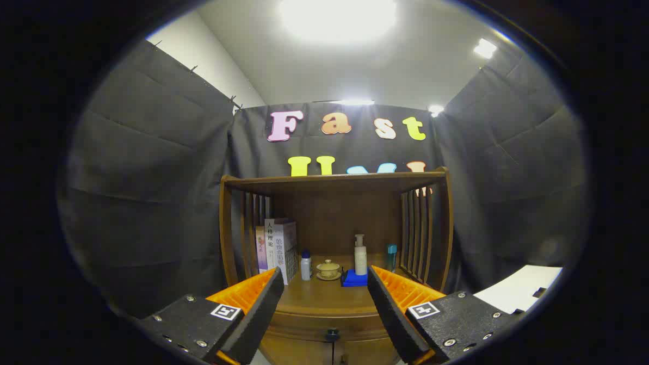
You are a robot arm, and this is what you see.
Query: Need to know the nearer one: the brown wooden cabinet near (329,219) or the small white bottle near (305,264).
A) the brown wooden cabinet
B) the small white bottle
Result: B
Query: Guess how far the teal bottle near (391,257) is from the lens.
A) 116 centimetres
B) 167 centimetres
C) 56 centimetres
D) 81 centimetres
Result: C
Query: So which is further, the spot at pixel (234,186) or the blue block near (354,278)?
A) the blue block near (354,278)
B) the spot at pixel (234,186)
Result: A
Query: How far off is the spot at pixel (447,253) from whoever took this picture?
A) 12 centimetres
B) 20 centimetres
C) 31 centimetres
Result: C
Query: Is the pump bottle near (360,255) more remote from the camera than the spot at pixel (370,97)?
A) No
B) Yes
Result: A
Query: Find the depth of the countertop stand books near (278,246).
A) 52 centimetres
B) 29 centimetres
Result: A
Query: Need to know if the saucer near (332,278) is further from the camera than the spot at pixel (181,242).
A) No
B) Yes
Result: A
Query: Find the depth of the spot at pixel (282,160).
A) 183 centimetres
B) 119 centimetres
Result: B
